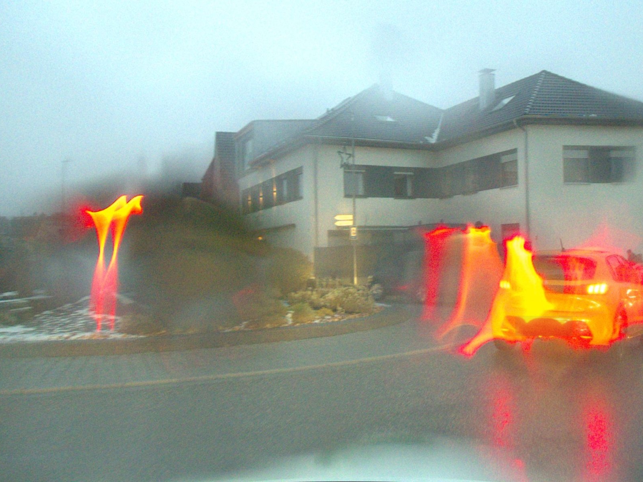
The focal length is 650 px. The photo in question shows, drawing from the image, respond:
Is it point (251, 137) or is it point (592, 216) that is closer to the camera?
point (592, 216)

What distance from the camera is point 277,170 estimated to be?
39.4m

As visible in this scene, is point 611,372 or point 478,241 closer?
point 611,372

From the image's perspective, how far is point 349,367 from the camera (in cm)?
789

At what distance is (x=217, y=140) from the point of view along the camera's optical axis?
56960 millimetres

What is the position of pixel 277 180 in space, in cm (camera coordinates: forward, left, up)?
(3963, 266, 350)

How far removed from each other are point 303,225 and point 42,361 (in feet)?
89.9

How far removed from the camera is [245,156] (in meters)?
46.9

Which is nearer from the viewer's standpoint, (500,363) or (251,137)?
(500,363)

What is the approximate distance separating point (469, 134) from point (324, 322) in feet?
80.2

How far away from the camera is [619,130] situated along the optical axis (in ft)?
99.8

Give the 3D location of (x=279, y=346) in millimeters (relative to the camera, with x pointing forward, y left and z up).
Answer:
(9378, 603, -1448)

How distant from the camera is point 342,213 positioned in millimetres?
32044

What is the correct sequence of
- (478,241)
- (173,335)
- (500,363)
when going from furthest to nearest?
(478,241) → (173,335) → (500,363)

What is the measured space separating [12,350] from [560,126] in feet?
88.2

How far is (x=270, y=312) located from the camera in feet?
36.8

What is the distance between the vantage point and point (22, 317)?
10.8 metres

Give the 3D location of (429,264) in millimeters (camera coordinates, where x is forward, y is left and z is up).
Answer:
(20749, -3470, -711)

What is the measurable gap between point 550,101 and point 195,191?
29732 millimetres

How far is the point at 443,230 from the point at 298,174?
879cm

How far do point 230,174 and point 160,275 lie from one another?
133ft

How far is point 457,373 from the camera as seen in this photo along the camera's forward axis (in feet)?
24.8

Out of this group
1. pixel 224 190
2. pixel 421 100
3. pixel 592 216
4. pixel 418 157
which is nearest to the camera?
pixel 592 216
